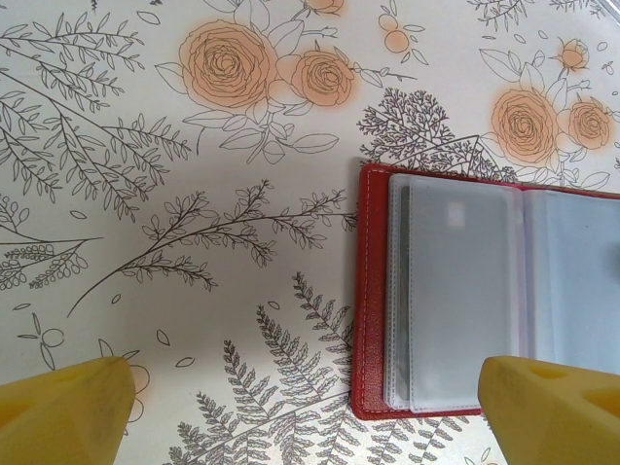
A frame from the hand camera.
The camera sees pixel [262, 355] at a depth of 5.8 inches.
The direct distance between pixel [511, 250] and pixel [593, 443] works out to 4.5 inches.
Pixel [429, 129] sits 7.0 inches from the camera.
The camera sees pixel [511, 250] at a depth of 6.6 inches.
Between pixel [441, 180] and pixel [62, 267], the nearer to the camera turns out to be pixel [62, 267].
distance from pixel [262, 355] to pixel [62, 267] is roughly 3.1 inches
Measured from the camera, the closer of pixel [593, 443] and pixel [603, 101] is pixel [593, 443].
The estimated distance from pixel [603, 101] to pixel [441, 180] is 4.9 inches.
